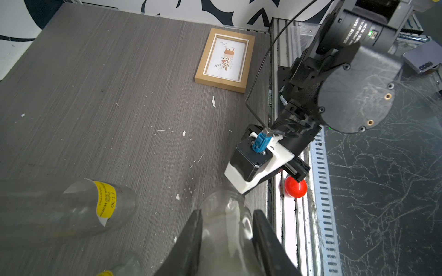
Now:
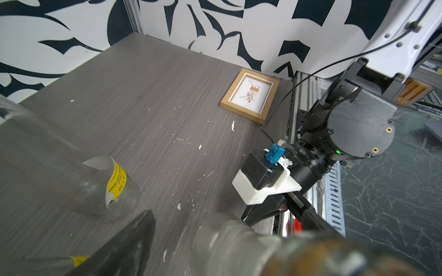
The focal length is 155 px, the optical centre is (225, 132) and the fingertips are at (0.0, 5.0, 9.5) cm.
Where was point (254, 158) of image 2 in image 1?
[240, 154]
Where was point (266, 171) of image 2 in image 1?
[254, 168]
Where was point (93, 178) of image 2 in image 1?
[78, 206]
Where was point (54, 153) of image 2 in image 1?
[11, 212]
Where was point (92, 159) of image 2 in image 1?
[69, 187]
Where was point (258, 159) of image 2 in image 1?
[244, 155]
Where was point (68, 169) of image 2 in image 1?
[39, 216]
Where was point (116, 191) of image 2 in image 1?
[109, 210]
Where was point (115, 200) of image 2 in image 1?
[112, 216]
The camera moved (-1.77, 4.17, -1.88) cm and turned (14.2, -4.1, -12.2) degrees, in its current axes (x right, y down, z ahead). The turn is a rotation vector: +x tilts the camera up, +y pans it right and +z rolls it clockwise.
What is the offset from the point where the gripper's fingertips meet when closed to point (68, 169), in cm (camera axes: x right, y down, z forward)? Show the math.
In image 1: (39, 216)
Lens distortion: small
Without the rotation = (39, 216) rotated by (-14.2, 4.1, 12.2) degrees = (23, 217)
Disparity in y = 217 − 169 = 48 px
Pixels from centre = 217 − 132 = 85 px
Depth = (focal length × move down − pixels from centre × move ahead) ÷ disparity = (155 × 4.17 − 85 × (-1.88)) ÷ 48 = (646.35 − (-159.8)) ÷ 48 = 806.15 ÷ 48 = 16.8 cm
Right of the camera ≈ -17.1 cm
Down from the camera ≈ 3.8 cm
Offset = (right, down, depth) − fingertips = (-17.1, 3.8, 16.8) − (0.0, 5.0, 9.5) = (-17.1, -1.2, 7.3) cm
Between the fingers? no
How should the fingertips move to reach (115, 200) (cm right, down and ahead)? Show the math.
In image 1: (112, 216)
Lens distortion: small
Without the rotation = (112, 216) rotated by (-14.2, 4.1, 12.2) degrees = (91, 237)
Disparity in y = 237 − 200 = 37 px
Pixels from centre = 237 − 132 = 105 px
Depth = (focal length × move down − pixels from centre × move ahead) ÷ disparity = (155 × 4.17 − 105 × (-1.88)) ÷ 37 = (646.35 − (-197.4)) ÷ 37 = 843.75 ÷ 37 = 22.8 cm
Right of the camera ≈ -16.2 cm
Down from the camera ≈ 9.4 cm
Offset = (right, down, depth) − fingertips = (-16.2, 9.4, 22.8) − (0.0, 5.0, 9.5) = (-16.2, 4.4, 13.3) cm
Between the fingers? no
